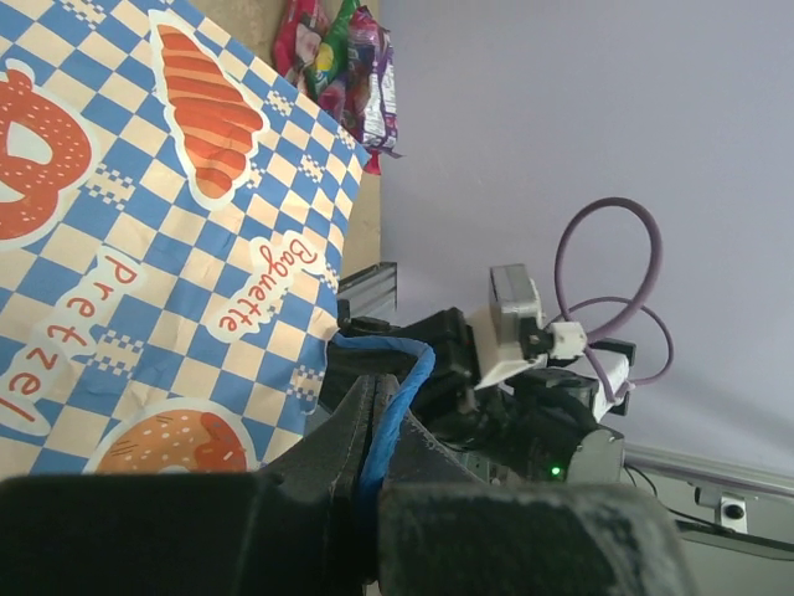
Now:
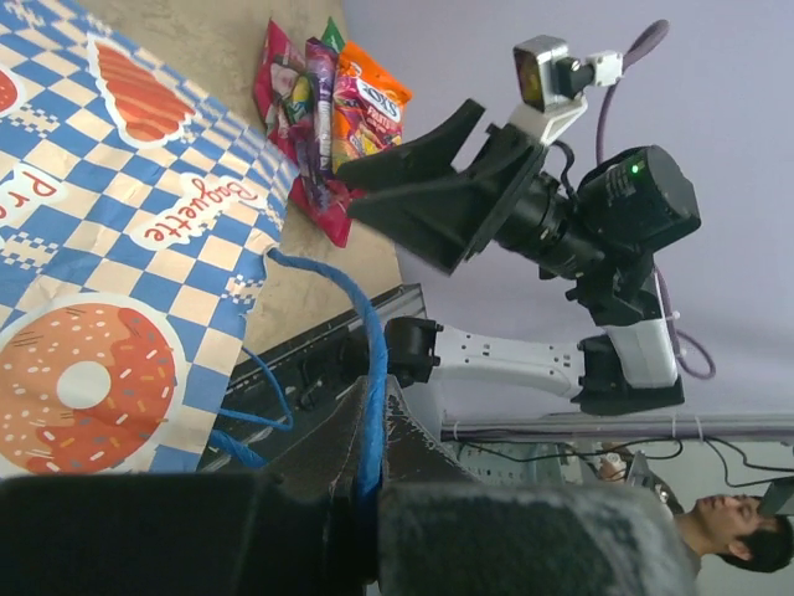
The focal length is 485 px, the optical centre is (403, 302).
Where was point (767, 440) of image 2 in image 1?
[676, 478]
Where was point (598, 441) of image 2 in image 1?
hidden
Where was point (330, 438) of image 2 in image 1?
on the gripper
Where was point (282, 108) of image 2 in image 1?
[302, 76]
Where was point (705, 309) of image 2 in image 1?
[656, 353]
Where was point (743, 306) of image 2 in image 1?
[690, 358]
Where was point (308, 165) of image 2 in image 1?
hidden
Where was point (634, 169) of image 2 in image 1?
moved
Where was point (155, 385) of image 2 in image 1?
hidden
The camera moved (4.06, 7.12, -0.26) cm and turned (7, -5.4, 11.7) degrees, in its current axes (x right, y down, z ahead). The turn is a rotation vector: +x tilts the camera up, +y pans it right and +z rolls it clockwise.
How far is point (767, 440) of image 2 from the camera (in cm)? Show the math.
In image 1: (676, 478)
Lens distortion: small
With the camera's turn undone = (676, 478) rotated by (-7, 5.4, -11.7) degrees = (796, 490)
Shift in y = 490 − 440 = 50 px
Pixels from centre = 490 − 302 = 188 px
Depth = (focal length × move down − pixels from centre × move ahead) ÷ shift = (485 × 7.12 − 188 × (-0.26)) ÷ 50 = (3453.2 − (-48.88)) ÷ 50 = 3502.08 ÷ 50 = 70.0 cm
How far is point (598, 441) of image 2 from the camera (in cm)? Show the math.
In image 1: hidden, so can't triangulate
Estimated depth ≈ 83.1 cm
